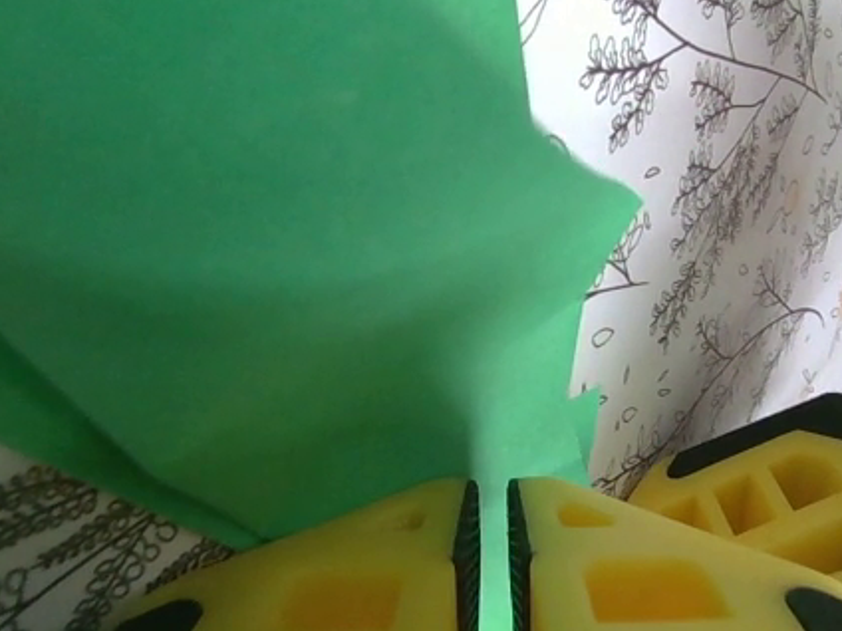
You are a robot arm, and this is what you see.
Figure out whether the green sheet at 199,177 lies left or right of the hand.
Left
